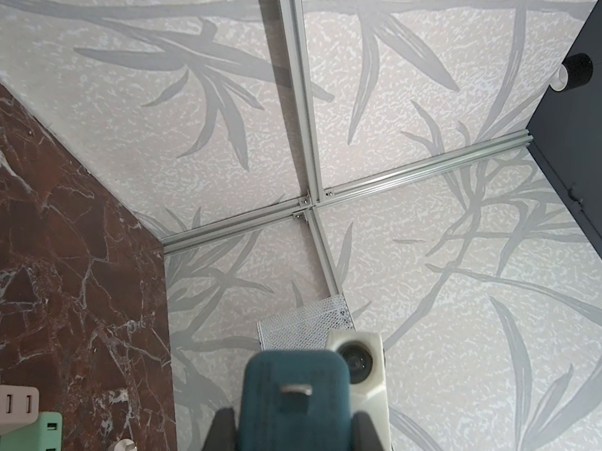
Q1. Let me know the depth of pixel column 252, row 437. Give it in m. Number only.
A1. 0.081

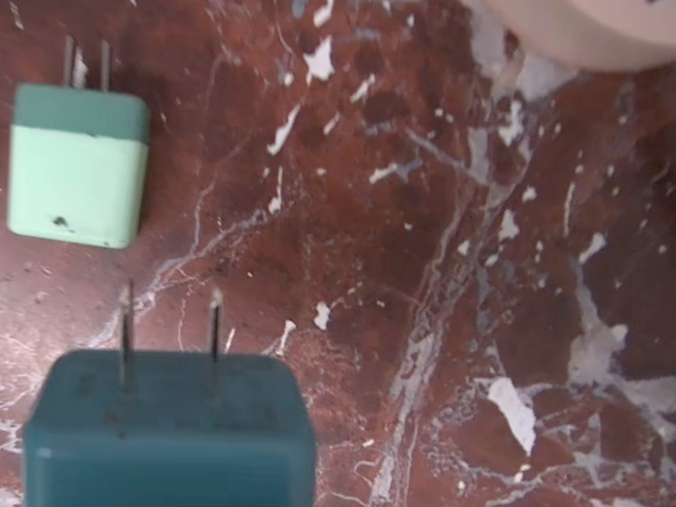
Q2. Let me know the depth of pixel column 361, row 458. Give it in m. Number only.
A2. 0.206

